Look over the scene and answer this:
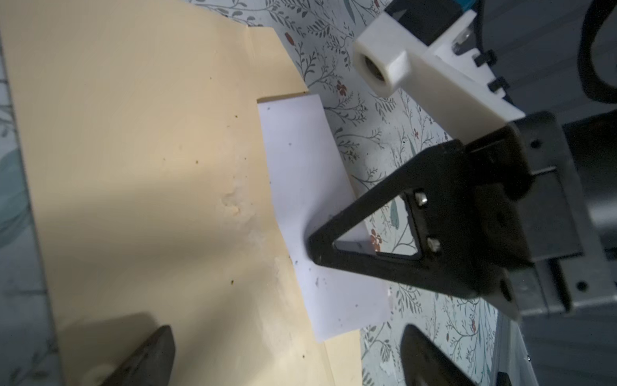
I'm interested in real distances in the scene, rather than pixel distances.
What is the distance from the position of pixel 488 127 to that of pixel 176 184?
14.0cm

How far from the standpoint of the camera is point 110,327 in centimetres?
8.3

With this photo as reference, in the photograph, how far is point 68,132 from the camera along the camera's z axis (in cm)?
8.4

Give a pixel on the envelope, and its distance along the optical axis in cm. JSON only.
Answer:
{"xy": [133, 137], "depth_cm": 9.9}

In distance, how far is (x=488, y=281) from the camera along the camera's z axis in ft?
0.384

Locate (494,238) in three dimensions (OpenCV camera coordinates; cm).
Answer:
(7.8, 1.8, 12.0)

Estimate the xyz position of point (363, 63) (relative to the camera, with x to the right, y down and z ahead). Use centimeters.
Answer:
(3.1, -6.9, 15.4)

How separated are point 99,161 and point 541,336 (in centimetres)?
74.8

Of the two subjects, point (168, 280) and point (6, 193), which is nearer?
point (6, 193)

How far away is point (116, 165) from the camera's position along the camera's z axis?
93 mm

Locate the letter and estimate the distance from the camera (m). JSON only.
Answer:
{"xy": [301, 181], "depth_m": 0.160}

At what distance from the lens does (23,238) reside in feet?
0.235

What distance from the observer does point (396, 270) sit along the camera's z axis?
0.139 meters

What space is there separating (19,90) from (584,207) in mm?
186

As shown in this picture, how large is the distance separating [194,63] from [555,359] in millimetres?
764

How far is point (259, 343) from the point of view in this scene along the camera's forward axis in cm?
12.3

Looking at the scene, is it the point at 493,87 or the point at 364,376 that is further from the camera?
the point at 364,376

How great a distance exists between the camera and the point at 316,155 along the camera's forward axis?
16.8cm
